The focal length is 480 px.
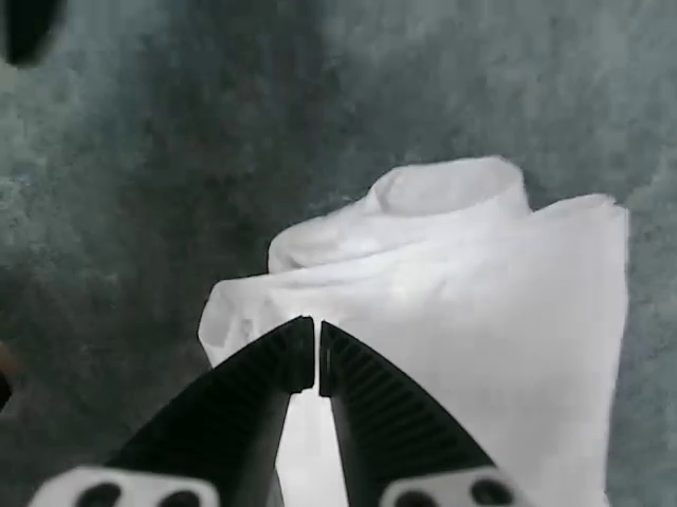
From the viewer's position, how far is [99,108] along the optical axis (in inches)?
7.16

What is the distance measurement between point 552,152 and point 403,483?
165 mm

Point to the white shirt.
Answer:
(508,317)

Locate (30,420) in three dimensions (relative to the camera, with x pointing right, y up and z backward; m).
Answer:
(-0.132, -0.075, -0.209)

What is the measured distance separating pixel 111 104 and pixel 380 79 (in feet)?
0.34

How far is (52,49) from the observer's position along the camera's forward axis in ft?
0.57

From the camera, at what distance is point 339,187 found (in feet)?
0.64

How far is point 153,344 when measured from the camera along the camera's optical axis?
205 mm

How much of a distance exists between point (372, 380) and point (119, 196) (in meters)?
0.14

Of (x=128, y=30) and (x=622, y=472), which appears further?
(x=622, y=472)

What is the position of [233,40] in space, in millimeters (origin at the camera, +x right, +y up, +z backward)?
(-37, 77, -179)

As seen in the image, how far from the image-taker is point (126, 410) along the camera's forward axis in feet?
0.69

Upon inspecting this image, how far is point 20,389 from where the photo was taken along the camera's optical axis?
20.5 centimetres

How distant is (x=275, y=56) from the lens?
182mm

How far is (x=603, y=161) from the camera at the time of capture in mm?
202

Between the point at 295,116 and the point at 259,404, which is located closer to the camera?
the point at 259,404

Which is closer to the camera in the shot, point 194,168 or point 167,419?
point 167,419
